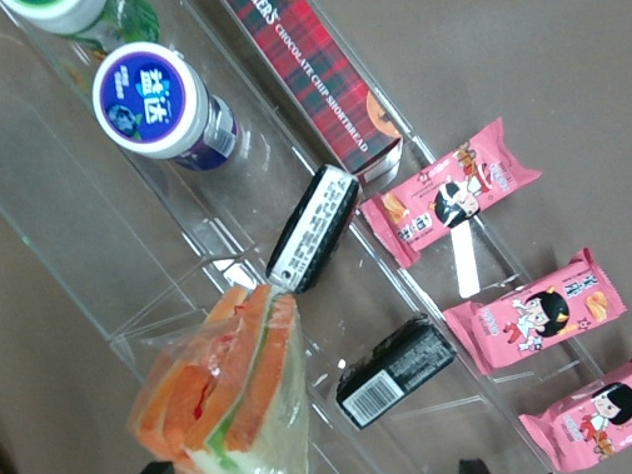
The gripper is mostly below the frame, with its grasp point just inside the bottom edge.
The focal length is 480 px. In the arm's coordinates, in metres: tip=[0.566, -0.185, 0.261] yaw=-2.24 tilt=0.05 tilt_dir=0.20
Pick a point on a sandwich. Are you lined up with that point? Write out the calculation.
Sandwich: at (230, 412)
Spot straight below the gripper: (354, 330)
Error right in the picture ~ -0.037 m
Error up in the picture ~ 0.009 m (measured in the arm's xy plane; from this camera angle, the point appears below the landing spot)
Picture right, in the arm's axes = (cos(yaw), sin(yaw)) = (cos(-2.24), sin(-2.24)) = (-0.620, -0.784)
Picture up, in the arm's axes = (-sin(yaw), cos(yaw)) = (0.784, -0.620)
Move = error right * picture right + error up * picture up = -0.037 * (-0.620, -0.784) + 0.009 * (0.784, -0.620) = (0.030, 0.023) m
New position = tip + move = (0.566, -0.185) + (0.030, 0.023) = (0.596, -0.162) m
Length of the move = sqrt(0.030**2 + 0.023**2) = 0.038 m
Lined up (within 0.02 m)? 0.038 >= 0.02, so no
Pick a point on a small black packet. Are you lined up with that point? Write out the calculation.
Small black packet: at (396, 370)
Spot straight below the gripper: (354, 330)
Error right in the picture ~ 0.029 m
Error up in the picture ~ -0.001 m
Picture right, in the arm's axes = (cos(yaw), sin(yaw)) = (cos(-2.24), sin(-2.24)) = (-0.620, -0.784)
Picture up, in the arm's axes = (-sin(yaw), cos(yaw)) = (0.784, -0.620)
Move = error right * picture right + error up * picture up = 0.029 * (-0.620, -0.784) + (-0.001) * (0.784, -0.620) = (-0.019, -0.022) m
New position = tip + move = (0.566, -0.185) + (-0.019, -0.022) = (0.547, -0.207) m
Length of the move = sqrt((-0.019)**2 + (-0.022)**2) = 0.029 m
Lined up (within 0.02 m)? 0.029 >= 0.02, so no
